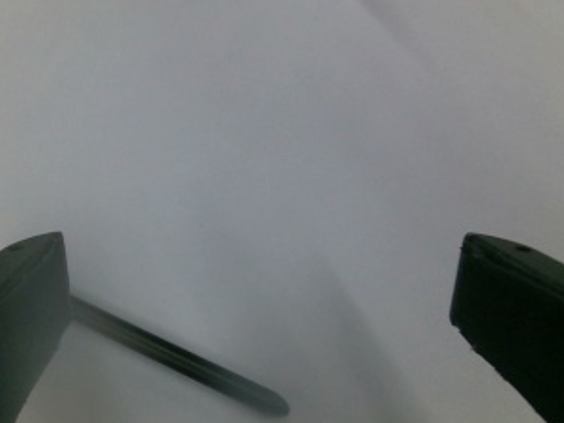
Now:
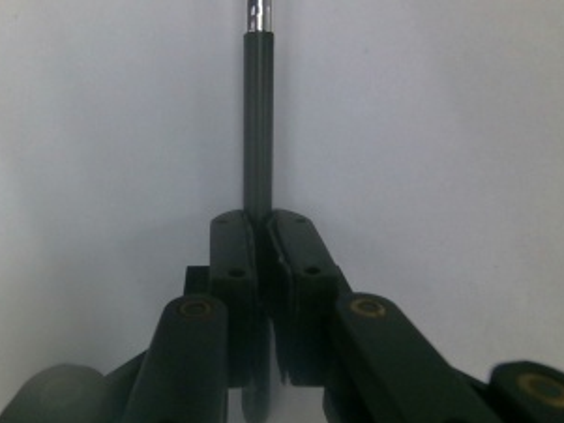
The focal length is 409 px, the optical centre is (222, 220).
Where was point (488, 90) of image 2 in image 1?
[287, 247]
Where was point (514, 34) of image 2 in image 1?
[297, 211]
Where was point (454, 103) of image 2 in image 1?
[266, 257]
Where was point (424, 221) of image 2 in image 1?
[256, 346]
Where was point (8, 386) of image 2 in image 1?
out of view
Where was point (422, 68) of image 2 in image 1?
[241, 236]
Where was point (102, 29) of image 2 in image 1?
[19, 225]
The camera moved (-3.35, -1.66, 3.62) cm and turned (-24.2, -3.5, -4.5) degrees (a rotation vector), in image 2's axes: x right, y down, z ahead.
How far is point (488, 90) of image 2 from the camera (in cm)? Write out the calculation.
Match in image 1: (287, 247)
Lens distortion: small
Without the rotation = (287, 247) rotated by (24.2, 3.5, 4.5) degrees = (323, 74)
Parallax in x = 323 - 488 = -165 px
Pixels from centre = 323 - 222 = 101 px
Depth = (focal length × move right - pixels from centre × move ahead) / parallax = (409 × (-3.35) - 101 × 3.62) / (-165) = (-1370.15 - 365.62) / (-165) = -1735.77 / (-165) = 10.5 cm
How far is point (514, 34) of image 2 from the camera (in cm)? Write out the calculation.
Match in image 1: (297, 211)
Lens distortion: small
Without the rotation = (297, 211) rotated by (24.2, 3.5, 4.5) degrees = (341, 32)
Parallax in x = 341 - 514 = -173 px
Pixels from centre = 341 - 222 = 119 px
Depth = (focal length × move right - pixels from centre × move ahead) / parallax = (409 × (-3.35) - 119 × 3.62) / (-173) = (-1370.15 - 430.78) / (-173) = -1800.93 / (-173) = 10.4 cm
